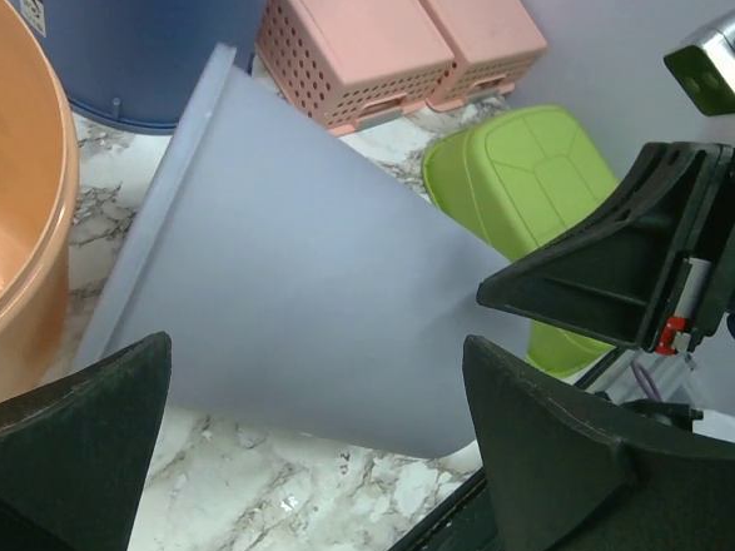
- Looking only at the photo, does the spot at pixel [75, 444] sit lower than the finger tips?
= Yes
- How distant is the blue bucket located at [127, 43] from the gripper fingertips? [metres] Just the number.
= 0.372
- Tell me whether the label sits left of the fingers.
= Yes
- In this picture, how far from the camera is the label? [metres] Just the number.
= 0.398
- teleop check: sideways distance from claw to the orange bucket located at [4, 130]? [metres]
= 0.199 to the left
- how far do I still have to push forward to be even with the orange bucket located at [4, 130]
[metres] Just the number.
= 0.183
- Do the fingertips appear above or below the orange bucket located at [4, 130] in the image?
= Below
